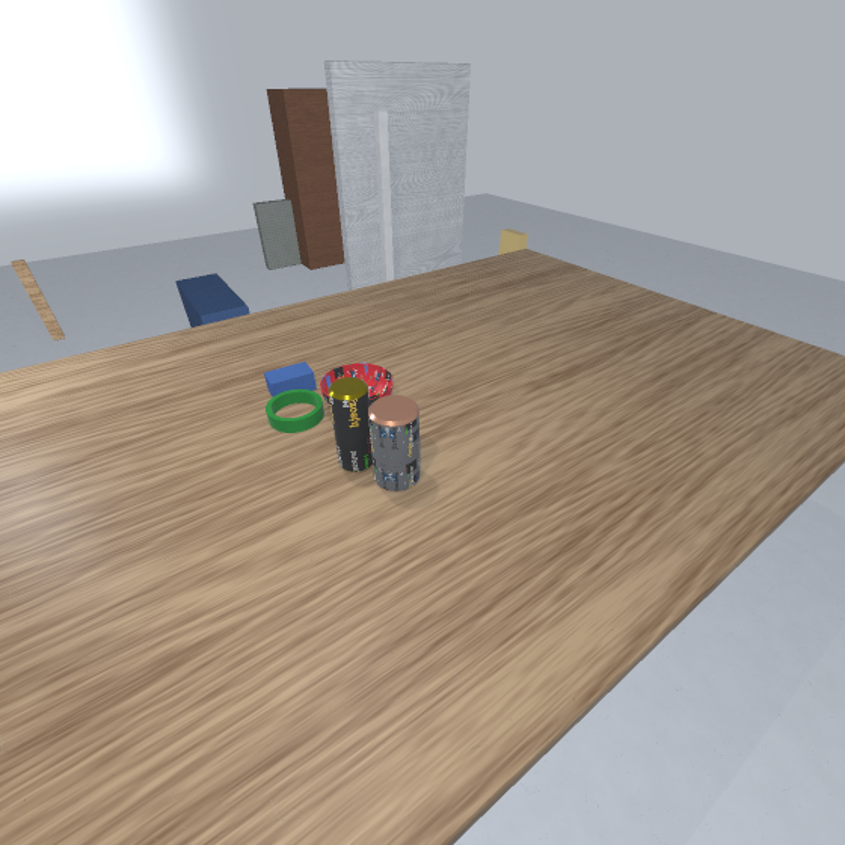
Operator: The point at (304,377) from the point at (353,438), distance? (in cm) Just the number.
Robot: 25
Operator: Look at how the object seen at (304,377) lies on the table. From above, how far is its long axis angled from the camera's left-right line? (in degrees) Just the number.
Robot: 31
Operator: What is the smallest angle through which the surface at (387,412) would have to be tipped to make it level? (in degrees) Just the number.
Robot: 1
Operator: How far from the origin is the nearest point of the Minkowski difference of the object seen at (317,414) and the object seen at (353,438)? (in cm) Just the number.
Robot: 9
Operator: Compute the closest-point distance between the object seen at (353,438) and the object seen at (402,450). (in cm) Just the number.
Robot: 1
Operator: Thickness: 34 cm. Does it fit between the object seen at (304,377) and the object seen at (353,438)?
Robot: No.
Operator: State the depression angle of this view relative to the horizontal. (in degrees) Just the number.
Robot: 37
